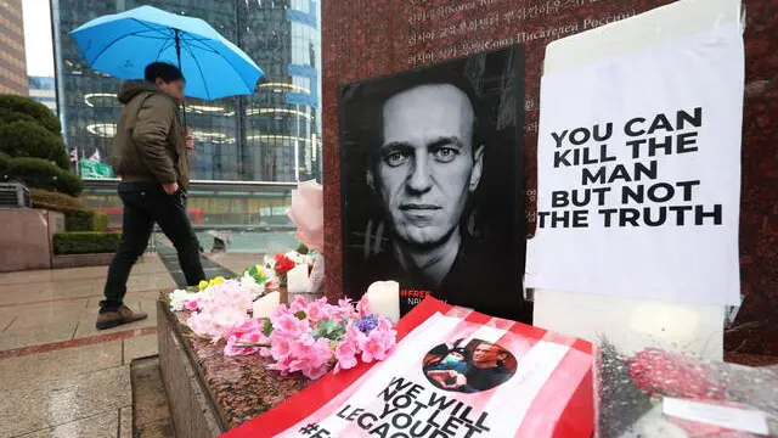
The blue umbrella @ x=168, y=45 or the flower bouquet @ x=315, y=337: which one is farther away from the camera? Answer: Of the blue umbrella @ x=168, y=45 and the flower bouquet @ x=315, y=337, the camera is farther from the blue umbrella.
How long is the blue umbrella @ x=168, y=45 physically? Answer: Tip to tip, the blue umbrella @ x=168, y=45 measures about 0.97 m.
